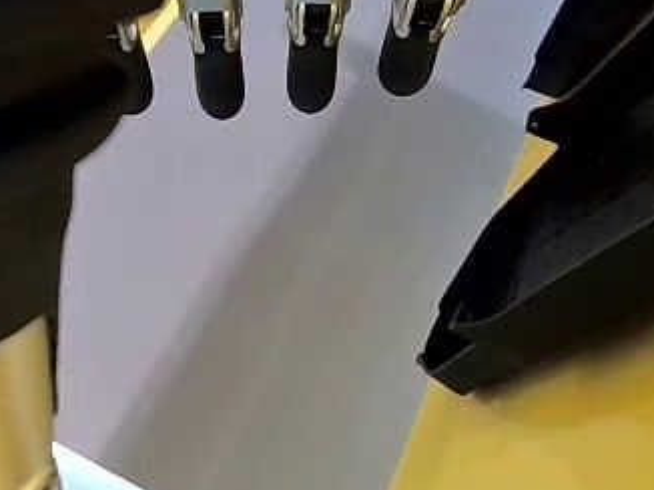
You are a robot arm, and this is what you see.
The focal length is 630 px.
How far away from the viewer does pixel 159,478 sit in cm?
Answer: roughly 71.0 cm
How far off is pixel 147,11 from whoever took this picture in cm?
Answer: roughly 6.3 cm
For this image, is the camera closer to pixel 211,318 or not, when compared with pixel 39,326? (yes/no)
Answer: no
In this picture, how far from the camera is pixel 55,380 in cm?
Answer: roughly 7.8 cm
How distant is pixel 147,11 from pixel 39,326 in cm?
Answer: roughly 3.7 cm
